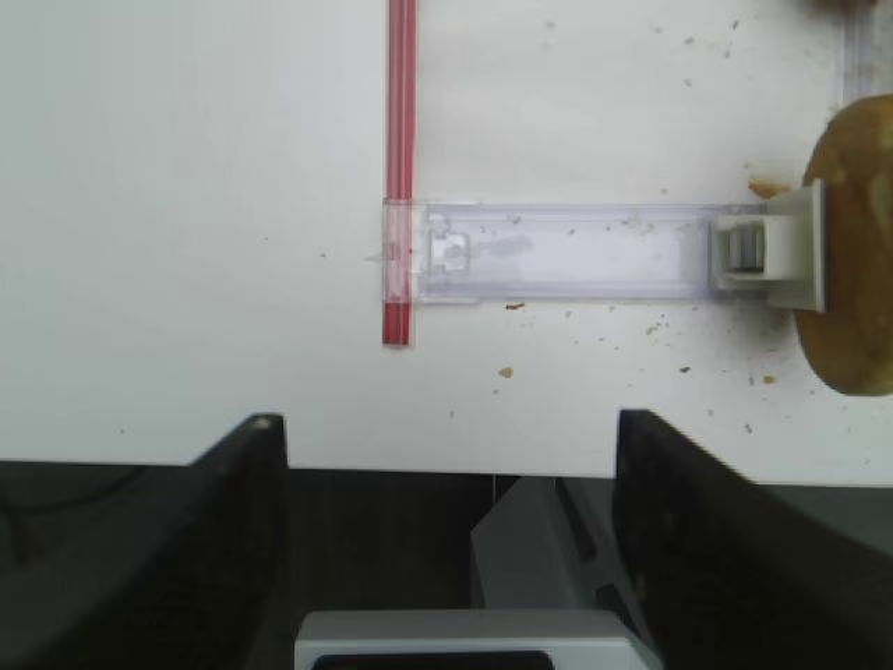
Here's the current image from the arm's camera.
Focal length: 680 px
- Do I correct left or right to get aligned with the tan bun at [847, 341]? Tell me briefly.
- Right.
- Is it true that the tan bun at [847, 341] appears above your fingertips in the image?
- Yes.
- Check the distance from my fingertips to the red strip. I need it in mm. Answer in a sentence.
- Distance is 162 mm.
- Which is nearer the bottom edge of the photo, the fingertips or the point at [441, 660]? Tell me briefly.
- The point at [441, 660] is nearer the bottom of the photo than the fingertips.
